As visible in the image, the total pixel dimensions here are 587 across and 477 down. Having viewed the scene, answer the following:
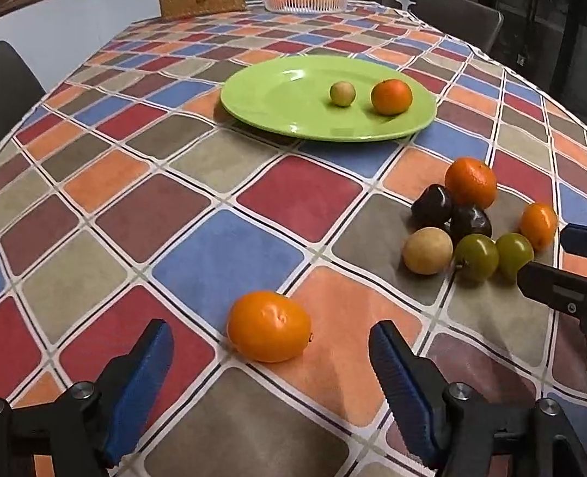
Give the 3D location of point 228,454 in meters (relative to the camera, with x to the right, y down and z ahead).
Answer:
(-0.026, 0.092, 0.120)

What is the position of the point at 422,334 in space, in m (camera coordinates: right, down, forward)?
(0.067, 0.049, 0.159)

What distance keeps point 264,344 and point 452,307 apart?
10.6cm

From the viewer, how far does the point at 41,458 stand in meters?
0.103

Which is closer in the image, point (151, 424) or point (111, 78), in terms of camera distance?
point (151, 424)

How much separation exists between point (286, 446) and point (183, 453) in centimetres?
4.5

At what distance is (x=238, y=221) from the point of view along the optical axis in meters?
0.214

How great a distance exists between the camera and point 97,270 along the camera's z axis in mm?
185

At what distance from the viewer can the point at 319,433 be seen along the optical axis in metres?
0.127

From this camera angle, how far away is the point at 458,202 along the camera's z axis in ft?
0.687

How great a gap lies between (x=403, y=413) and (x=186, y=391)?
0.334 feet

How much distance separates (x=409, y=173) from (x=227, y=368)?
0.195 meters

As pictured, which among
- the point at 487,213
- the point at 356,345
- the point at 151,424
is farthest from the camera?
the point at 487,213

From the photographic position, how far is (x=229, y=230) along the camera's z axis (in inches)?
8.21

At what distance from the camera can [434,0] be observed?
71.8cm

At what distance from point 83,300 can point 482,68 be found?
26.42 inches

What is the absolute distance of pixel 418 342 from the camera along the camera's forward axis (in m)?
0.156

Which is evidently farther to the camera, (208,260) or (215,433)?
(208,260)

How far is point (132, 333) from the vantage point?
15.8cm

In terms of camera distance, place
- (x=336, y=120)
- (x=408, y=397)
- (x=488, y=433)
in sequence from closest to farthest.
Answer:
1. (x=488, y=433)
2. (x=408, y=397)
3. (x=336, y=120)

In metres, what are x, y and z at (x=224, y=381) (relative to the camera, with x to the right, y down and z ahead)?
(-0.031, 0.067, 0.143)

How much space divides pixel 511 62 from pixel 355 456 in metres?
2.034
